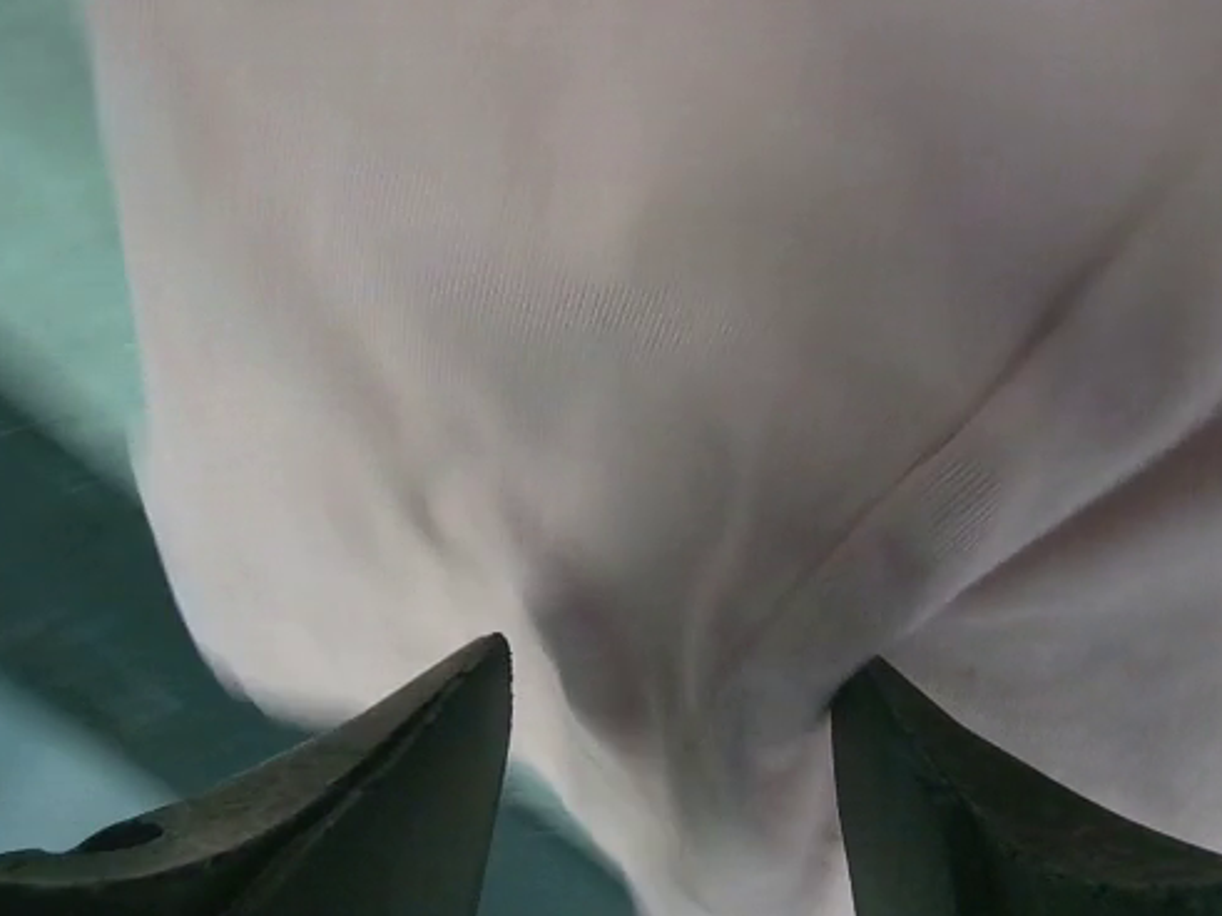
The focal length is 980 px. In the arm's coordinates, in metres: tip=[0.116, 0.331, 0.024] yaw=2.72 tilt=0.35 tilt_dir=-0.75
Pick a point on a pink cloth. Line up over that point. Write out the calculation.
Pink cloth: pixel (722, 324)
Where the gripper would land: (666, 659)
Gap right in the image ~ 0.006 m
Gap up in the image ~ 0.054 m
Image right, in the arm's axes = (cos(yaw), sin(yaw)) = (cos(2.72), sin(2.72)) = (-0.912, 0.409)
Image up, in the arm's axes = (-sin(yaw), cos(yaw)) = (-0.409, -0.912)
Move = gap right * image right + gap up * image up = 0.006 * (-0.912, 0.409) + 0.054 * (-0.409, -0.912) = (-0.028, -0.047) m
Target = tip + move = (0.116, 0.331) + (-0.028, -0.047) = (0.088, 0.284) m
Length of the move = sqrt((-0.028)**2 + (-0.047)**2) = 0.055 m
Lined up before the move (within 0.02 m)? 0.055 >= 0.02, so no
